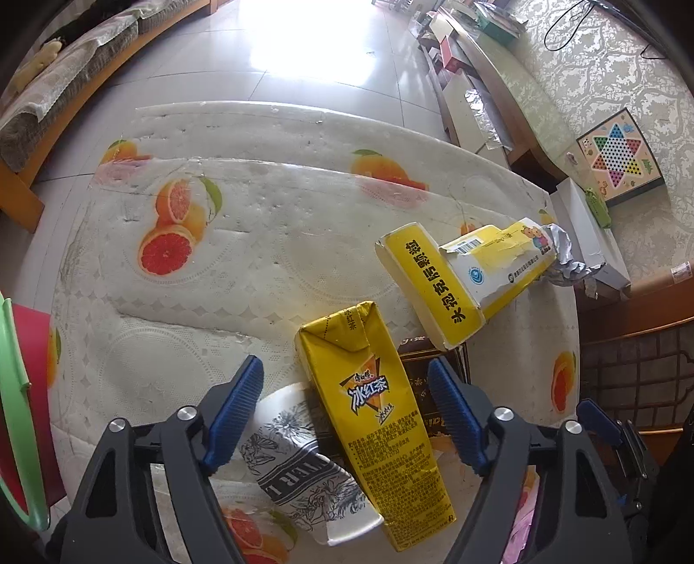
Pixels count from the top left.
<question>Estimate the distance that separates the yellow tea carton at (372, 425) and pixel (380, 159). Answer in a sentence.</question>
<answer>It's about 20.4 centimetres.</answer>
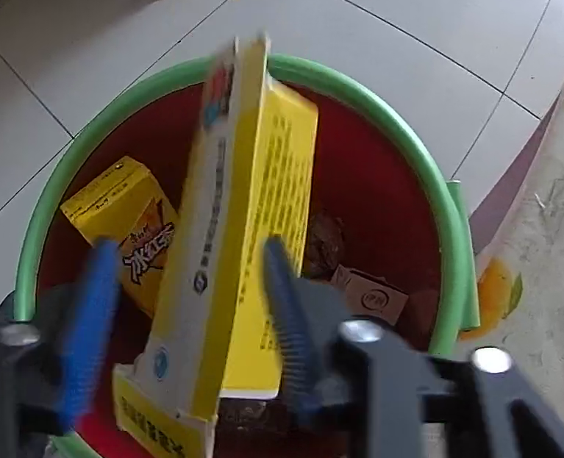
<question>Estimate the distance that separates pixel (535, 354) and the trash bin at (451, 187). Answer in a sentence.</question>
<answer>It's about 10.9 centimetres.</answer>
